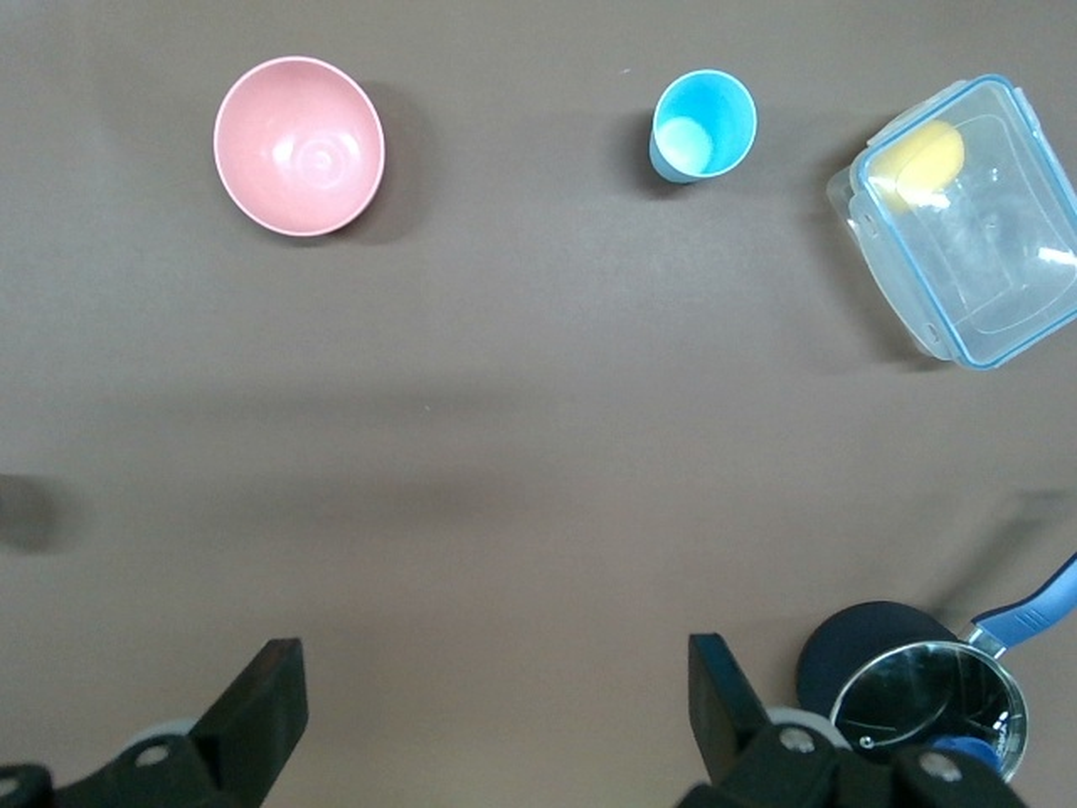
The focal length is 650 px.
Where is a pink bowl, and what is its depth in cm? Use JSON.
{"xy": [297, 133], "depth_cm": 53.8}
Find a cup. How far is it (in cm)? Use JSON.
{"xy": [704, 113], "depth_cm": 53.3}
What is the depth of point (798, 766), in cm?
9.8
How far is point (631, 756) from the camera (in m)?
0.644
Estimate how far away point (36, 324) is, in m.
0.578
